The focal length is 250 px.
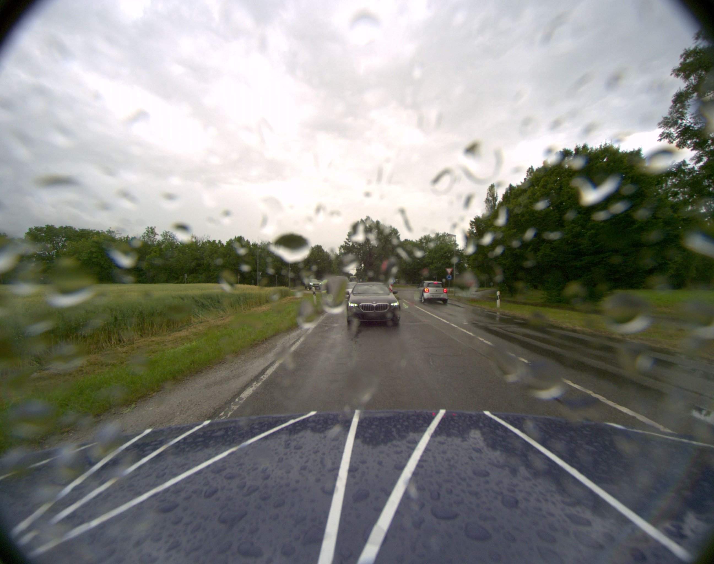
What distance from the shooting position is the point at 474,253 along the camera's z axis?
25.1 m

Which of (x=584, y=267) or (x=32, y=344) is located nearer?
(x=32, y=344)

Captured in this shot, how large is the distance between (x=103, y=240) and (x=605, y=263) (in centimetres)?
8513

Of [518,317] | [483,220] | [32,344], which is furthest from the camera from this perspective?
[483,220]

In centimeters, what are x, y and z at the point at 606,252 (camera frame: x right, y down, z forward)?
(1463, -189, 1478)

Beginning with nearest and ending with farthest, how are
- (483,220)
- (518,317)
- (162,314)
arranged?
(162,314), (518,317), (483,220)

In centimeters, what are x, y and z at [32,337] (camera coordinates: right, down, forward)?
(-676, 110, 520)

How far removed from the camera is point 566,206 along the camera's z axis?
15396 millimetres

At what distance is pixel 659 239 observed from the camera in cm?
1247

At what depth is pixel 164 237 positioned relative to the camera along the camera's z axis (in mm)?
62864

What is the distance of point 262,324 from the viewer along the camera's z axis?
9.23m

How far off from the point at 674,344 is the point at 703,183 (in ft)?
22.7

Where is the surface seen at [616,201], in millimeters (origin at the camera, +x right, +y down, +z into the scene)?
(14025, -4518, 13627)

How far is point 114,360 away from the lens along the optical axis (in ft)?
19.0

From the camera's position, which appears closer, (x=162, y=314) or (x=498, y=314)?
(x=162, y=314)

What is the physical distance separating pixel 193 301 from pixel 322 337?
29.2ft

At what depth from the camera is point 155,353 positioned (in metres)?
6.46

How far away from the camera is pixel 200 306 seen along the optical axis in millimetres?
12540

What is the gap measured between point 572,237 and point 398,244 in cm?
3049

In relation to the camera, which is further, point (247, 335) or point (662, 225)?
point (662, 225)

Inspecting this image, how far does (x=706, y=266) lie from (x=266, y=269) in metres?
97.7

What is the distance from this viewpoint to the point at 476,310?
1380cm

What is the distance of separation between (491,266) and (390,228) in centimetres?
2312
